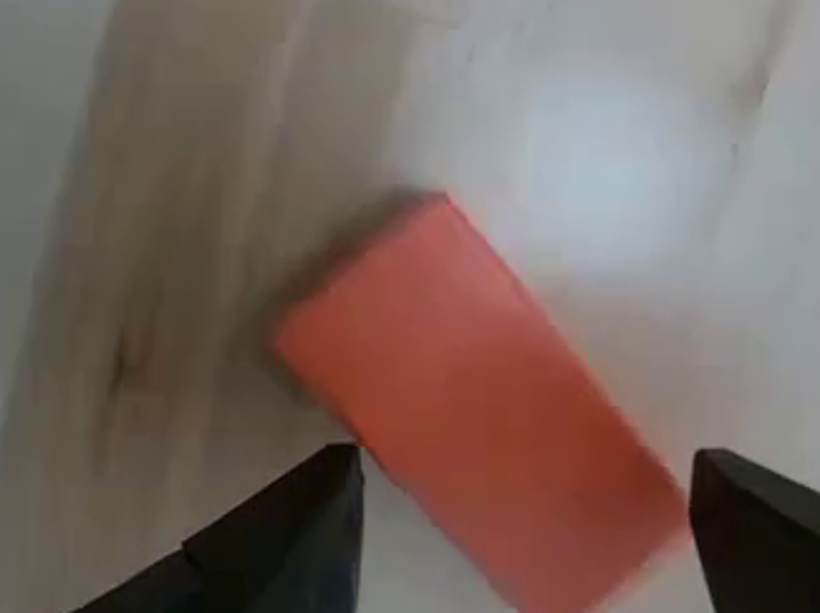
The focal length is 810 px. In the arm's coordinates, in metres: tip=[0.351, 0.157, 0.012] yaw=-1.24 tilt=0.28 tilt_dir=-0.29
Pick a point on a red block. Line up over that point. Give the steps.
Red block: pixel (422, 344)
Where the gripper would land: (538, 478)
Gap right in the image ≈ -0.016 m
Gap up in the image ≈ 0.019 m
Image right, in the arm's axes = (cos(yaw), sin(yaw)) = (cos(-1.24), sin(-1.24)) = (0.325, -0.946)
Image up, in the arm's axes = (-sin(yaw), cos(yaw)) = (0.946, 0.325)
Move = gap right × image right + gap up × image up = -0.016 × (0.325, -0.946) + 0.019 × (0.946, 0.325) = (0.013, 0.021) m
Target = tip + move = (0.351, 0.157) + (0.013, 0.021) = (0.364, 0.178) m
Distance to move = √(0.013² + 0.021²) = 0.025 m
Lined up to begin with (within 0.02 m)? 0.025 ≥ 0.02, so no
